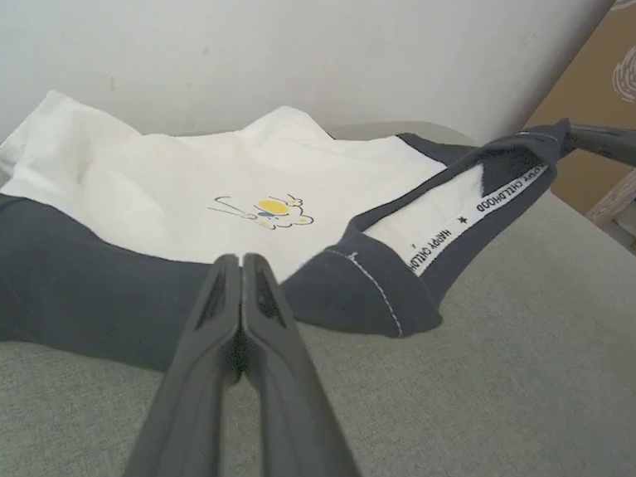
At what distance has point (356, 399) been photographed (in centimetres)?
26.9

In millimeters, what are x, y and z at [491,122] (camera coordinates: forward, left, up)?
(997, -398, 270)

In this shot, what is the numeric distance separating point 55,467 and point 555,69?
1.164m

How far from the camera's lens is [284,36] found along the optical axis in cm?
52.1

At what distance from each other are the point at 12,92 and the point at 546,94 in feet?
3.729

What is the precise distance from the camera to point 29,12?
1.142 ft

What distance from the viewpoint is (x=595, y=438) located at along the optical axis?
0.331 meters

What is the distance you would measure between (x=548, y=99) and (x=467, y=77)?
14.77 inches

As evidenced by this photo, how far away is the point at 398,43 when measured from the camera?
0.640 metres

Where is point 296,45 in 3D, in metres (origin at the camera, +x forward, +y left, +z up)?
(0.539, 0.029, 0.261)

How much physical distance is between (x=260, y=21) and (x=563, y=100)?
847mm

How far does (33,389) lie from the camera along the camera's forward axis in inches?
8.01

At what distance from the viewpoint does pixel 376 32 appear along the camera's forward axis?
1.970ft

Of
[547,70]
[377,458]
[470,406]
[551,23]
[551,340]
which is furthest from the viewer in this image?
[547,70]

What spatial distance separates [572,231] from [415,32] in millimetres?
362

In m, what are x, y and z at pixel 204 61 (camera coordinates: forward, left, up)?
(0.485, 0.141, 0.221)

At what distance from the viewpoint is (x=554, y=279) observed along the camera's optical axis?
441 mm

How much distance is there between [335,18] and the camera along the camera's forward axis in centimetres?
54.2

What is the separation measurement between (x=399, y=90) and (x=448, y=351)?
529 millimetres

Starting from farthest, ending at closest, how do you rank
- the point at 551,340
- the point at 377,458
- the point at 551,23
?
1. the point at 551,23
2. the point at 551,340
3. the point at 377,458

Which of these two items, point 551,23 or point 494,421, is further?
point 551,23

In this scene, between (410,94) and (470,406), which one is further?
(410,94)
